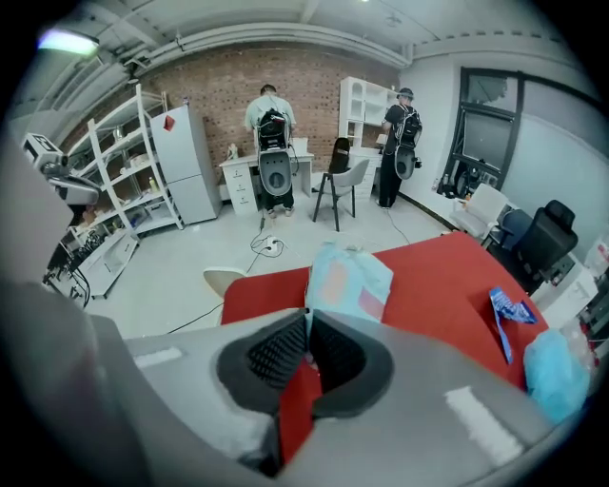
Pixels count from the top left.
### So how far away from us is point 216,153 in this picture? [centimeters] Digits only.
177.7

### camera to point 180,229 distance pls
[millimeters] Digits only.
1687

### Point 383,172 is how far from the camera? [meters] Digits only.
1.821

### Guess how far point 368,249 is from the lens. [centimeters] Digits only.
140.4

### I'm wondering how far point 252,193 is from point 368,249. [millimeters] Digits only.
1633

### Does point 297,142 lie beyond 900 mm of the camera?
Yes

